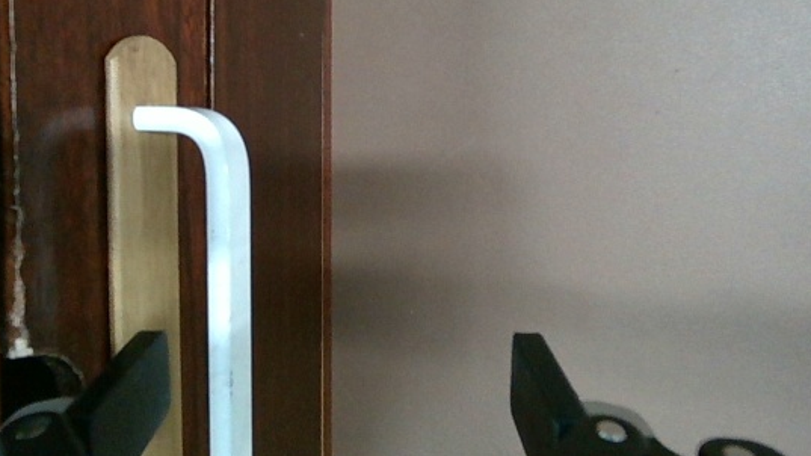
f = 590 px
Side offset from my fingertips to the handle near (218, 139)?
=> From here, 3.3 centimeters to the left.
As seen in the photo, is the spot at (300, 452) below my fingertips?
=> Yes.
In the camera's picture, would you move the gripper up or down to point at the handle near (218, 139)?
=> Up, in the image.
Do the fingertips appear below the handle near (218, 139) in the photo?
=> Yes.
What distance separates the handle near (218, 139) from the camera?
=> About 16.2 centimeters from the camera.
